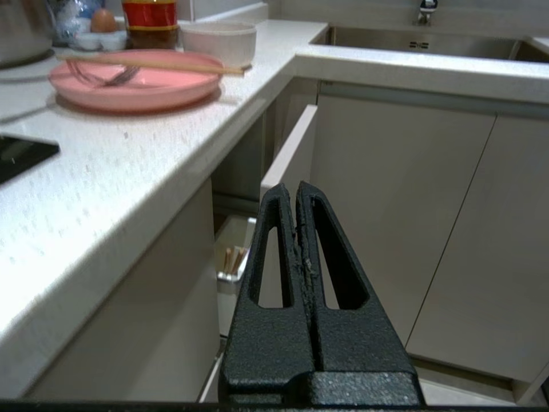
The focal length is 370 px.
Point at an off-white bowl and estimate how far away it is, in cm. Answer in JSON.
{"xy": [224, 40], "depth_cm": 50.5}
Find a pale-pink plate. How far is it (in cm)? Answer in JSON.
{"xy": [99, 98], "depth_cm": 35.5}
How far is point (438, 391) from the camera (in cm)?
101.3
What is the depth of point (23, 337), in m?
0.167
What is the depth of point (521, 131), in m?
0.653
